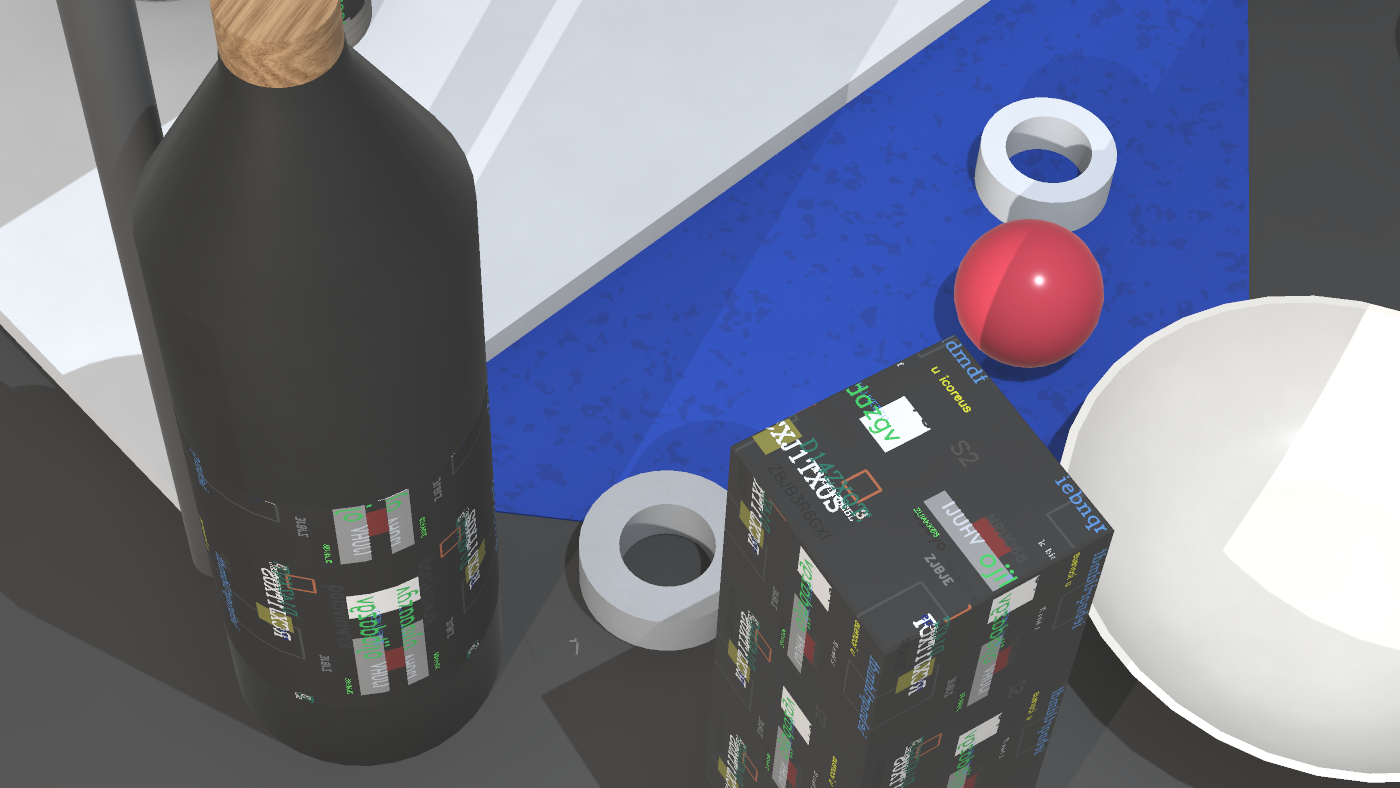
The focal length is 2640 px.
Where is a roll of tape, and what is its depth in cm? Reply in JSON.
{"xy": [1051, 134], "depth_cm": 99.1}
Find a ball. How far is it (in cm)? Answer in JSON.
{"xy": [1028, 293], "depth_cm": 90.1}
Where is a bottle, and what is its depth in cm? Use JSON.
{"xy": [329, 384], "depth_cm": 67.0}
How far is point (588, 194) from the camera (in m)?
0.96
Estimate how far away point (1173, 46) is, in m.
1.03
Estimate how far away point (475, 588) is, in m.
0.80
